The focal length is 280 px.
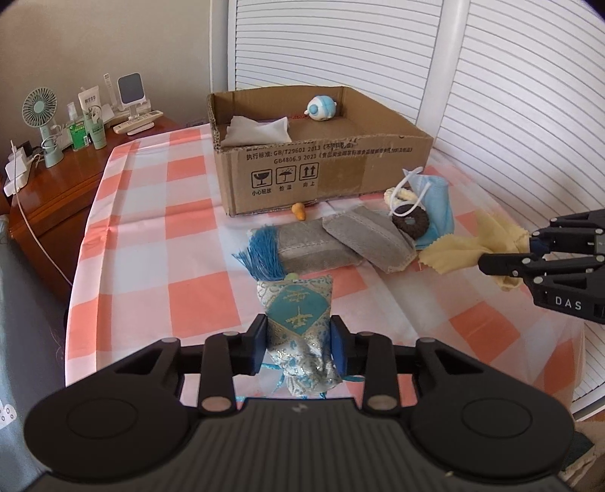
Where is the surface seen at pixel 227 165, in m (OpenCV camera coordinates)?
(-0.064, -0.080, 0.238)

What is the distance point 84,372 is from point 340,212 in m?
0.289

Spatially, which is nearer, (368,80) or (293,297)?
(293,297)

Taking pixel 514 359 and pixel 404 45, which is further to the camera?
pixel 404 45

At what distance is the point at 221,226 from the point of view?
28.1cm

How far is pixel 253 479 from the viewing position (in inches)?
1.48

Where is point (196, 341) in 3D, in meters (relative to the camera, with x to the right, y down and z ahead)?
(-0.077, 0.065, 0.197)

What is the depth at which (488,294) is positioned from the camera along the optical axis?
237mm

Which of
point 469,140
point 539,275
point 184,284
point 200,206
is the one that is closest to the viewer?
point 539,275

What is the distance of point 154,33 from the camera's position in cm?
61.3

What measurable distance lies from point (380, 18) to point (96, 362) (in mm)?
739

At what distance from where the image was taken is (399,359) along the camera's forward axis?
91 millimetres

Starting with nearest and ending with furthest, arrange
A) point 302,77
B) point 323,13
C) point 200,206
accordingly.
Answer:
point 200,206 < point 323,13 < point 302,77

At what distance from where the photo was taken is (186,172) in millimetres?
349

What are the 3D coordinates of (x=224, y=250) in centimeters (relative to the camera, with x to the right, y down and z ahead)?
(-7.0, -0.4, 26.0)

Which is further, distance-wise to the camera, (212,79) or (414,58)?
(212,79)

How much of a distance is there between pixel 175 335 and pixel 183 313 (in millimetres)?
21

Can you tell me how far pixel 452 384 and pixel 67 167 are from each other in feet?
2.439

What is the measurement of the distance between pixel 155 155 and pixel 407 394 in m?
0.441

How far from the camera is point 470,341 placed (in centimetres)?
20.2

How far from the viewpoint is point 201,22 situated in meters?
0.691

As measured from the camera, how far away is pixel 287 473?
0.040m

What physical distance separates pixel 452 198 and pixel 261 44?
0.763 meters
